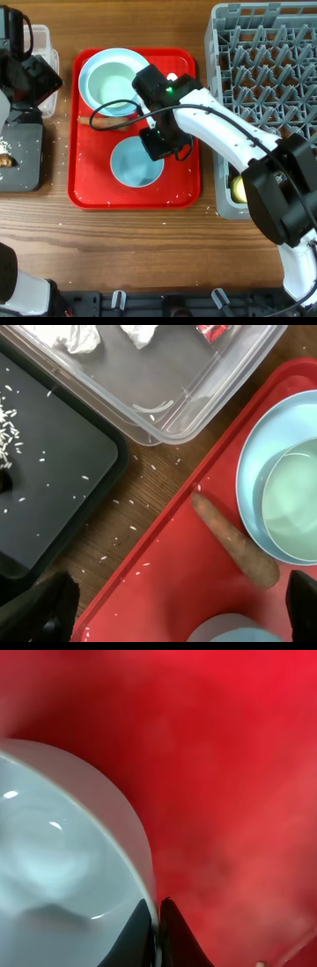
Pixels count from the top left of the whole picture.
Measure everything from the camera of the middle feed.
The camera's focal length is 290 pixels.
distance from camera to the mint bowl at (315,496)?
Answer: roughly 30.6 cm
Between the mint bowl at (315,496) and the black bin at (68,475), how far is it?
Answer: roughly 26.4 cm
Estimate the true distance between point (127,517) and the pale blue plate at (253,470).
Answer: roughly 14.1 cm
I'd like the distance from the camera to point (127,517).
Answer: roughly 29.2 cm
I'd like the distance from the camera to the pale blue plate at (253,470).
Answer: roughly 29.5 cm
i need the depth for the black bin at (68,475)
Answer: roughly 27.8 cm
